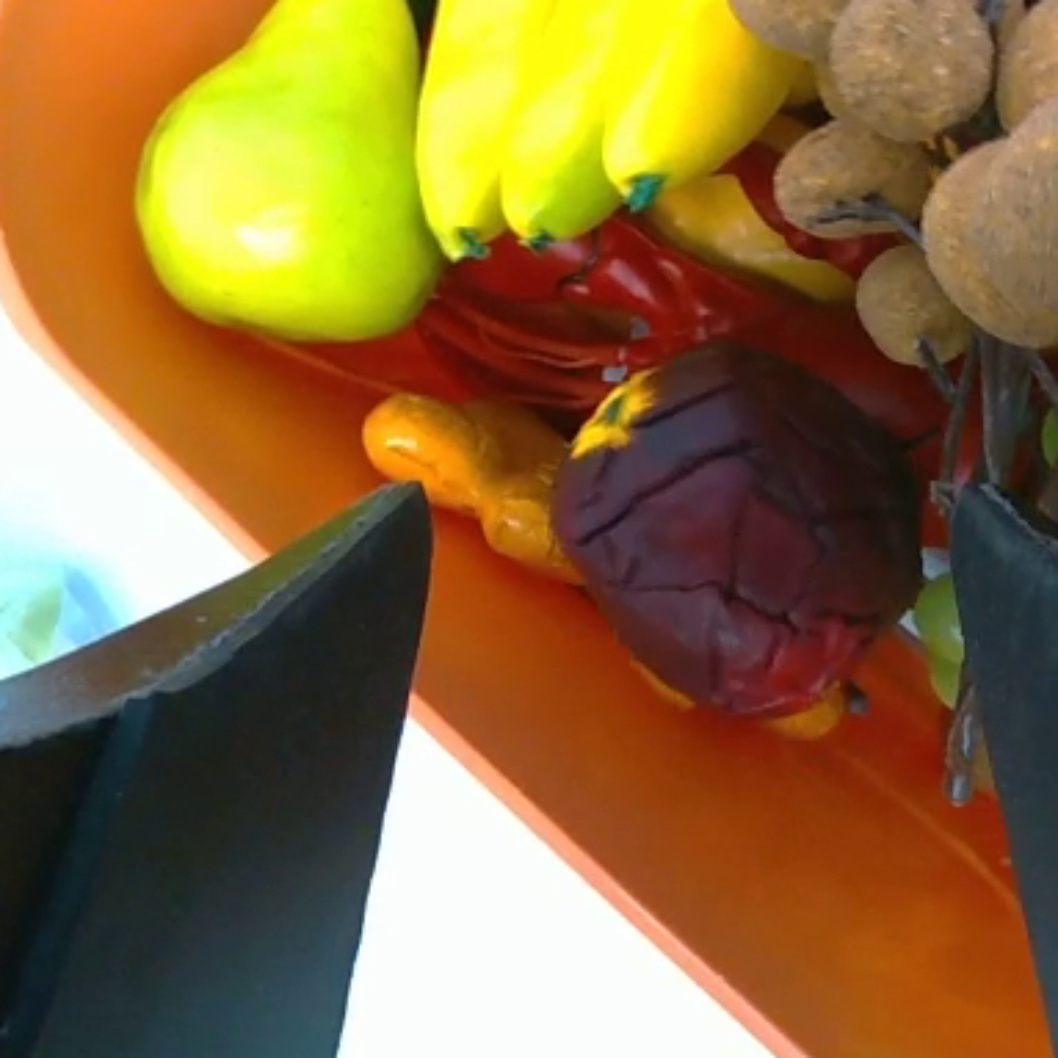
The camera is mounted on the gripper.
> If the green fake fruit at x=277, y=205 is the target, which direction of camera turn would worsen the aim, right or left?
right
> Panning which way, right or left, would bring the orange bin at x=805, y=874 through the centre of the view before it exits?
right
